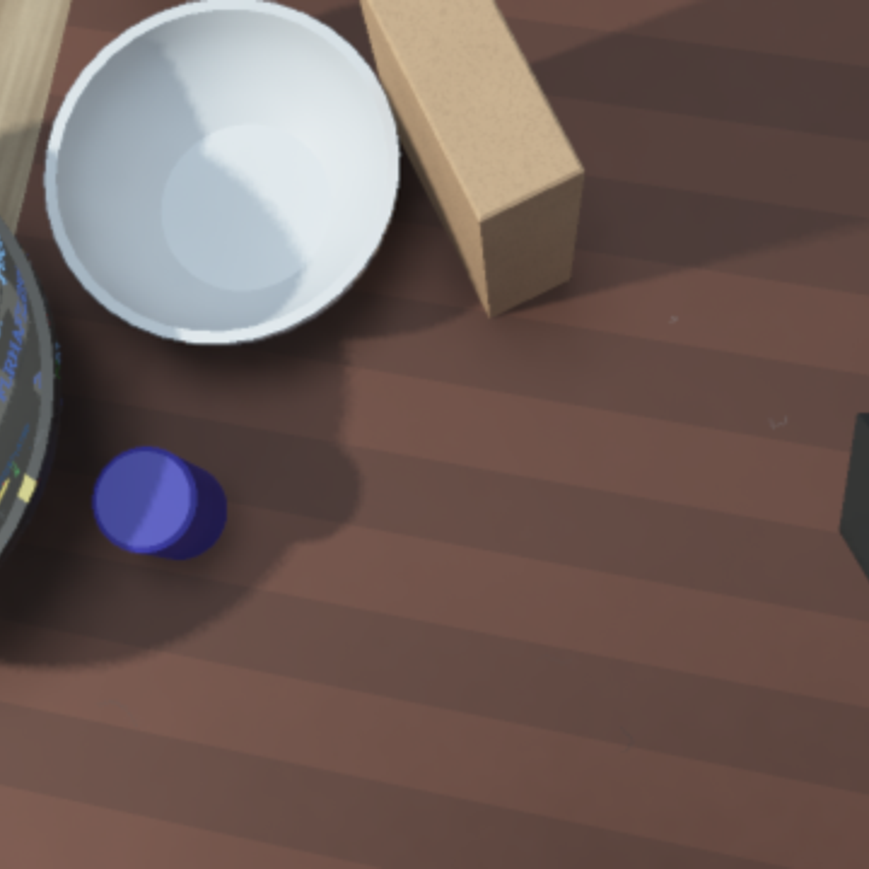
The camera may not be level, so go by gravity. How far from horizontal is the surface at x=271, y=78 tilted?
~51 deg
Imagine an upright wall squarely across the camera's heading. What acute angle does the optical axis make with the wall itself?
~10 deg
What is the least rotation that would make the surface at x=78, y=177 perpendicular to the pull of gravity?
~72 deg
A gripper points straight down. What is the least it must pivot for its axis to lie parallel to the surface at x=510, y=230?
~0 deg
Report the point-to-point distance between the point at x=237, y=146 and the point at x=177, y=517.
~11.5 centimeters
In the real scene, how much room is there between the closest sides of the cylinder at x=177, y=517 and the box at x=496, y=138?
~8.9 centimeters
